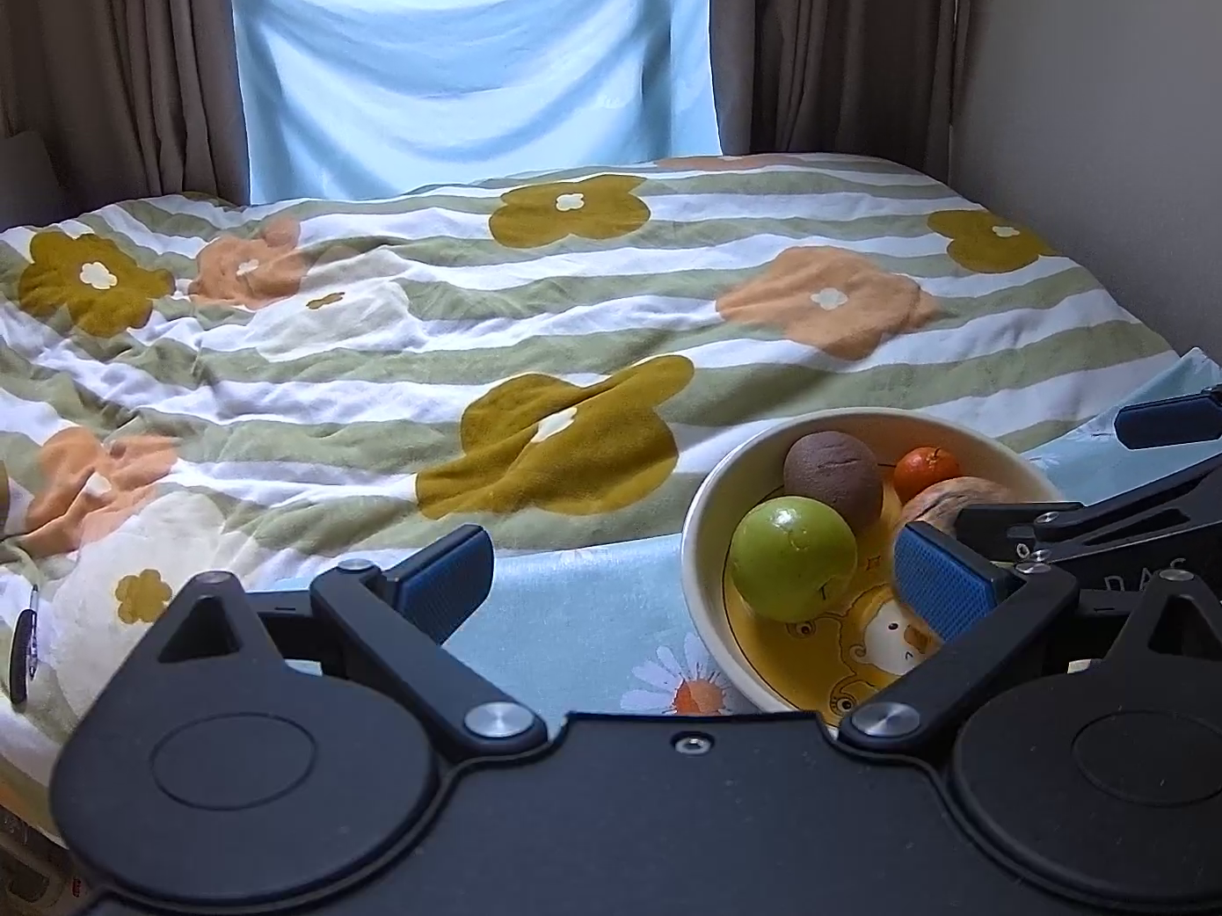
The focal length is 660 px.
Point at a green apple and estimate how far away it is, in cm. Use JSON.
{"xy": [793, 552], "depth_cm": 25.9}
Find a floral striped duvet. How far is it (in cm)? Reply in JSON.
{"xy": [265, 394], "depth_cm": 69.9}
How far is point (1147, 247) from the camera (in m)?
0.906
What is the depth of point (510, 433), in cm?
65.9
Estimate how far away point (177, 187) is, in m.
1.070
